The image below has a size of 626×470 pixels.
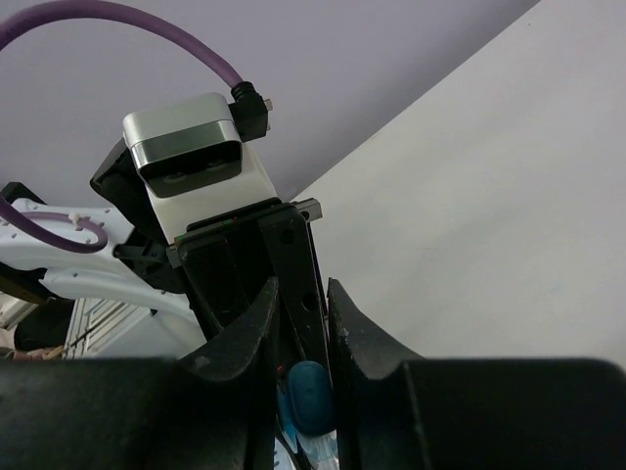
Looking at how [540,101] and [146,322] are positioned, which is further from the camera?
[146,322]

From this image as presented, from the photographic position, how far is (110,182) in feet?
0.75

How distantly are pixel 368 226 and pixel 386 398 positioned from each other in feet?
1.65

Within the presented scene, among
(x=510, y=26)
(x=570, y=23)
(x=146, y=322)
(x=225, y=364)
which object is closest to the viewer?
(x=225, y=364)

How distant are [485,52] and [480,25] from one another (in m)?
0.09

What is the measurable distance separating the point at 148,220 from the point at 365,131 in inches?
21.52

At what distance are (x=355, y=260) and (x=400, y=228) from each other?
73 mm

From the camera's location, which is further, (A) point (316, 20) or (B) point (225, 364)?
(A) point (316, 20)

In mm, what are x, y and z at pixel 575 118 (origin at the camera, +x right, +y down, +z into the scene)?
(310, -137, 444)

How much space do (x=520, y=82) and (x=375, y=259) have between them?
32.3 cm

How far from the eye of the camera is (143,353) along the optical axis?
67.5 cm

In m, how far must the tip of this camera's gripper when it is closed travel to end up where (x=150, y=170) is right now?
0.08

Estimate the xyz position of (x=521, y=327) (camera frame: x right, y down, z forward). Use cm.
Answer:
(19.4, 8.4, 34.9)

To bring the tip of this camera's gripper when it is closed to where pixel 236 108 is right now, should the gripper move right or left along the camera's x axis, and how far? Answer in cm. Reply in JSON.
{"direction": "left", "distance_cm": 2.8}

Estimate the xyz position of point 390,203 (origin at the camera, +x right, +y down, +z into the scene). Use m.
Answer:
(0.112, -0.046, 0.539)

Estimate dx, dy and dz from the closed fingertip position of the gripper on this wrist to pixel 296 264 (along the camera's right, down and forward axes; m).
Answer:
(-0.005, -0.007, 0.031)

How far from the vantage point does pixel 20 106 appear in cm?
54.2

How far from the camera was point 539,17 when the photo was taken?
0.58 meters

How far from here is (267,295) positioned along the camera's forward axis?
0.13 m

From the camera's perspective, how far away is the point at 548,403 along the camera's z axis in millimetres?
32

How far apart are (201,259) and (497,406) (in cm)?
15.1

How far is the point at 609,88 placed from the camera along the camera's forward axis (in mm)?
441

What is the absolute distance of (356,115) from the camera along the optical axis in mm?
697

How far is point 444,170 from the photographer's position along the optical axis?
0.52 metres

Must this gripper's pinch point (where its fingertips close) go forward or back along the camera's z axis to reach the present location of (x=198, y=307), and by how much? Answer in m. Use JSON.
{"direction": "forward", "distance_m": 0.038}

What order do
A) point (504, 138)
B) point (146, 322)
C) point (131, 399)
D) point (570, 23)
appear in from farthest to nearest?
point (146, 322), point (570, 23), point (504, 138), point (131, 399)

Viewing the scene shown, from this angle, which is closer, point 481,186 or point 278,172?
point 481,186
